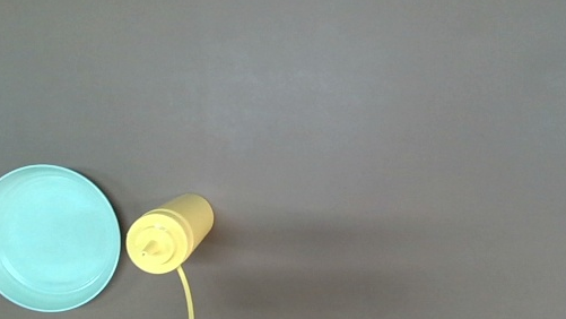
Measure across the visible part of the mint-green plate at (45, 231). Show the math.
True size ≈ 19.7 cm
Opposite edges: (46, 165), (46, 311)
Size in pixels = 311 − 165 = 146 px
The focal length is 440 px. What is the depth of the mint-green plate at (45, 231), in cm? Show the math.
Distance from the camera = focal length × true size / size in pixels = 440 × 19.7 / 146 = 59.4 cm
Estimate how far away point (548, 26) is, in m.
0.568
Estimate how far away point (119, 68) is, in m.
0.578
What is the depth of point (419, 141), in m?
0.583
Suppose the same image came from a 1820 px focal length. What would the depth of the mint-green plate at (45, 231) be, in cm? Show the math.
Distance from the camera = focal length × true size / size in pixels = 1820 × 19.7 / 146 = 245.6 cm
